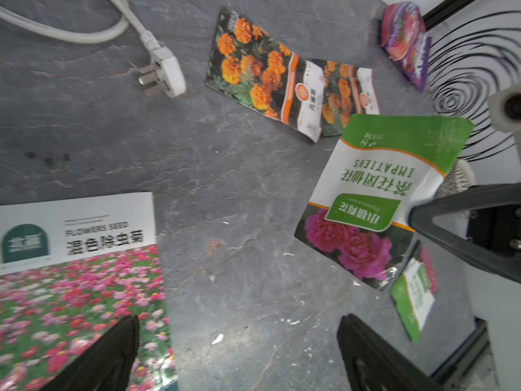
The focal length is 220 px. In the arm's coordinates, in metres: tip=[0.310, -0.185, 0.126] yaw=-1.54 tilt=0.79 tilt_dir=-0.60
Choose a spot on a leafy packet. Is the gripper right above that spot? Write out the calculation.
Leafy packet: pixel (392, 159)
Spot straight below the gripper: (170, 276)
Gap right in the image ≈ 0.162 m
Gap up in the image ≈ 0.094 m
Image right, in the arm's axes = (cos(yaw), sin(yaw)) = (cos(-1.54), sin(-1.54)) = (0.031, -1.000)
Image up, in the arm's axes = (-sin(yaw), cos(yaw)) = (1.000, 0.031)
Move = gap right * image right + gap up * image up = 0.162 * (0.031, -1.000) + 0.094 * (1.000, 0.031) = (0.099, -0.159) m
Goal = tip + move = (0.310, -0.185) + (0.099, -0.159) = (0.409, -0.344) m
Length of the move = sqrt(0.099^2 + (-0.159)^2) = 0.187 m
Lined up (within 0.02 m)? 0.187 >= 0.02, so no
